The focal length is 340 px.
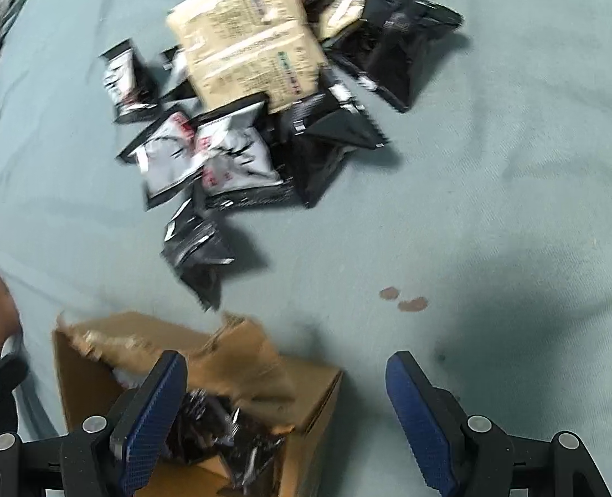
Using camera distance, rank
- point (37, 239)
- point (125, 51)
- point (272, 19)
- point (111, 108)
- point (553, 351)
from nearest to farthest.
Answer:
point (553, 351), point (272, 19), point (125, 51), point (111, 108), point (37, 239)

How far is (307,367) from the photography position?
6.63 inches

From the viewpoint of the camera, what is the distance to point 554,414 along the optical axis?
0.121 m

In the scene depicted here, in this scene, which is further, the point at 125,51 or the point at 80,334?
the point at 125,51

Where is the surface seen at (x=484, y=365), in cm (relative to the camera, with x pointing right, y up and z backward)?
(8.3, -5.3, -13.8)

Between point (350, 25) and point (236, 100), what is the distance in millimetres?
72

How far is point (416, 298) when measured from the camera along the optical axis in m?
0.153

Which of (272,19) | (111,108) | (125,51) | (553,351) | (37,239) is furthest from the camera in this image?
(37,239)

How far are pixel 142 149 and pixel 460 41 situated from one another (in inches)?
7.48

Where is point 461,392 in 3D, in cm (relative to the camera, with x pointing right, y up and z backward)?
(7.5, -6.7, -14.2)

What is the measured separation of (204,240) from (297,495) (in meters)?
0.133

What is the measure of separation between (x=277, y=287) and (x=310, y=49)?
12.8 centimetres

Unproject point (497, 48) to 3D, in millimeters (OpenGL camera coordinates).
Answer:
(99, 103, -136)

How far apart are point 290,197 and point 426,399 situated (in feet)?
0.410

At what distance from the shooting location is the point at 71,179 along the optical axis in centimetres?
27.5

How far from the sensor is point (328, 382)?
156 millimetres

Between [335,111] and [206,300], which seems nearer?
[335,111]

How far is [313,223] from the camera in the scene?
175 mm

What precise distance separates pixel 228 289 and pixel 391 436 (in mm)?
125

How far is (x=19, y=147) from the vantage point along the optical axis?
316 millimetres

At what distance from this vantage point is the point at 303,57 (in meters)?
0.159

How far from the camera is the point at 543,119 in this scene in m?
0.128

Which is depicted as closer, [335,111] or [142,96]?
[335,111]
